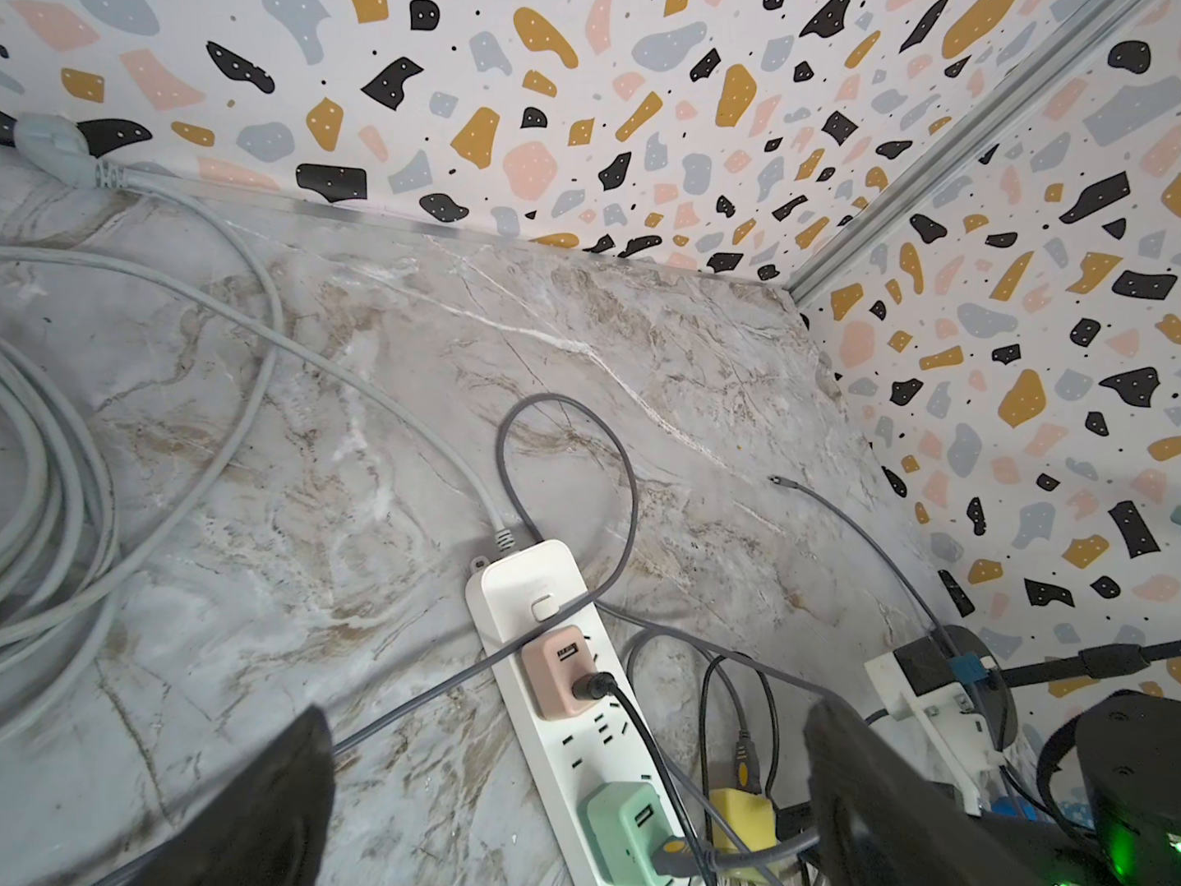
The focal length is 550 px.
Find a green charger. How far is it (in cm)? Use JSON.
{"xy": [618, 812], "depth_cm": 28.2}
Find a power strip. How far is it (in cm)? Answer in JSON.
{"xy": [586, 750], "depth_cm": 32.8}
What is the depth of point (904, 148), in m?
0.666
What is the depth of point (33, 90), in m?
0.330
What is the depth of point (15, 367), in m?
0.298
